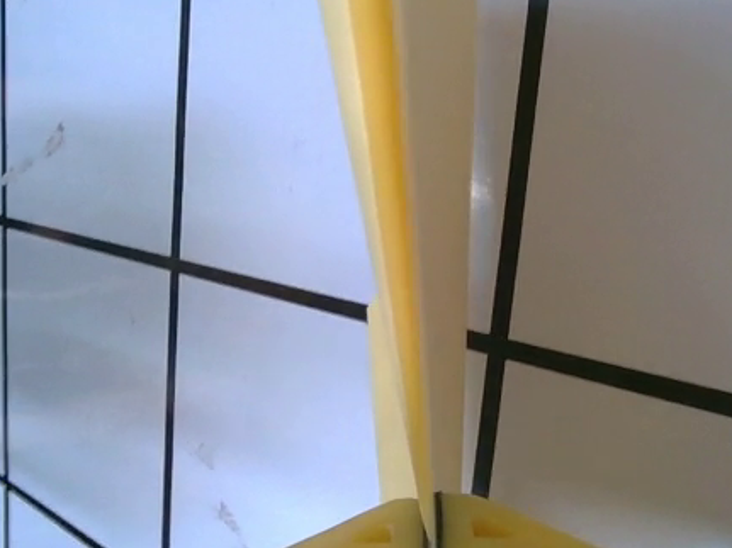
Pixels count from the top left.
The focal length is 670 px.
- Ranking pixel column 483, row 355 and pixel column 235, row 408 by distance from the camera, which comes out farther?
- pixel column 235, row 408
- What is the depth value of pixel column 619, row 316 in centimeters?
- 11.1 centimeters
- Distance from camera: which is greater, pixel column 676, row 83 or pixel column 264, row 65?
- pixel column 264, row 65
